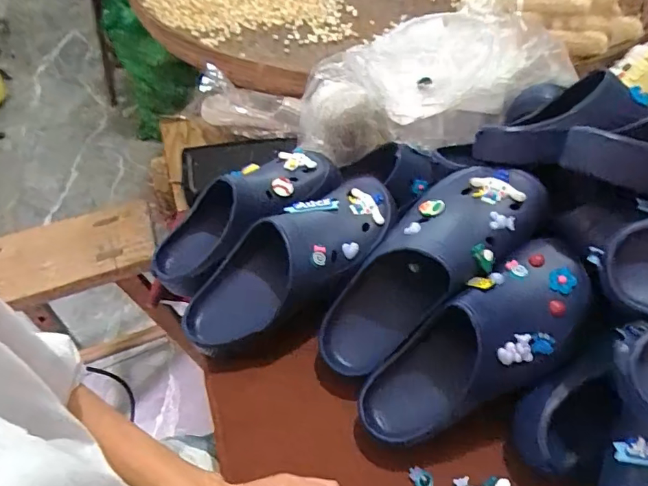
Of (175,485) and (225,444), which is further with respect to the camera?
(225,444)

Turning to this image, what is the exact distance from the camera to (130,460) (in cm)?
42.4

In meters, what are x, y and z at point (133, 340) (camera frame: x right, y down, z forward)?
(-0.463, 0.238, 1.181)

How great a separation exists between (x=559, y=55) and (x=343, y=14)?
2.081 ft

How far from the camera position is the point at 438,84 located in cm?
63.7

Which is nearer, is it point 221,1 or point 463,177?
point 463,177

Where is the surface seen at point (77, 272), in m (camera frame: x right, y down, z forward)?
(-0.438, 0.052, 0.875)

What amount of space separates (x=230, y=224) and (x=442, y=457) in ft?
1.24

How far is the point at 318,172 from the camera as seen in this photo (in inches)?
24.38

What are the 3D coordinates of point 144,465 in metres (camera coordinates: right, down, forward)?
(-0.158, 0.197, 0.425)

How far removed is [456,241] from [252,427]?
29.6 centimetres

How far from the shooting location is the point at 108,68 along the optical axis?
2560 mm

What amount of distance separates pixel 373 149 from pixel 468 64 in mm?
186

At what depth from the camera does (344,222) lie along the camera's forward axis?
570mm

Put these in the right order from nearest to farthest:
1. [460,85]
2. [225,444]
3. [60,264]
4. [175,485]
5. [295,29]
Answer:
[175,485]
[225,444]
[460,85]
[60,264]
[295,29]

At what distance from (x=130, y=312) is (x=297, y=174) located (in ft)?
3.42

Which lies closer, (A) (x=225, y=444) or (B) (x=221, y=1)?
(A) (x=225, y=444)

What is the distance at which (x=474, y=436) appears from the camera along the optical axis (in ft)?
1.54

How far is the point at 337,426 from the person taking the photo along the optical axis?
19.72 inches

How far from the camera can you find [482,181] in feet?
1.65

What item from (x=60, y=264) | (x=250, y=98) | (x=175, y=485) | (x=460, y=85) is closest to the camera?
(x=175, y=485)

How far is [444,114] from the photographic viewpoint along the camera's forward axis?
0.66 m

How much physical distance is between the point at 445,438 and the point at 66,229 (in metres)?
0.80
